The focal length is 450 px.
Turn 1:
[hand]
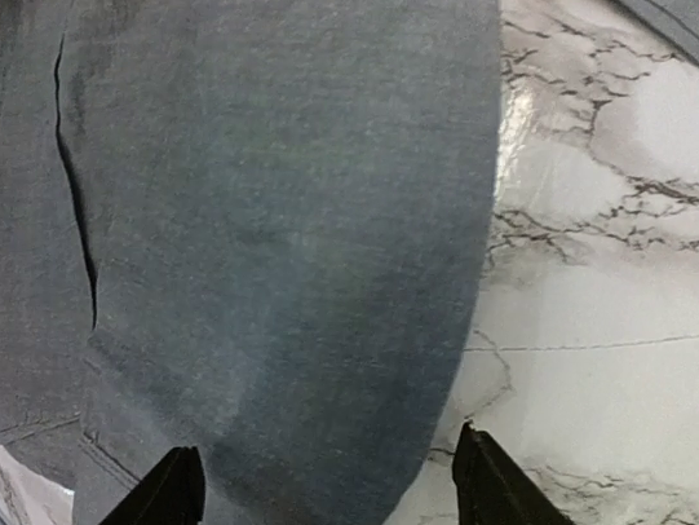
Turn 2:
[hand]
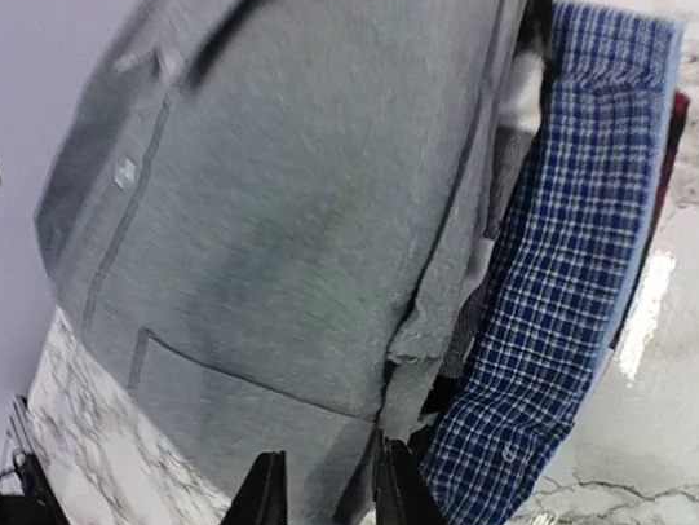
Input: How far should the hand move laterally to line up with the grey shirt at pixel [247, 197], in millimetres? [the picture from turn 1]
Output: left 22
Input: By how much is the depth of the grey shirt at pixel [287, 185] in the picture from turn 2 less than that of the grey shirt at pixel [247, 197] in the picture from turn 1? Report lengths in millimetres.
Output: 21
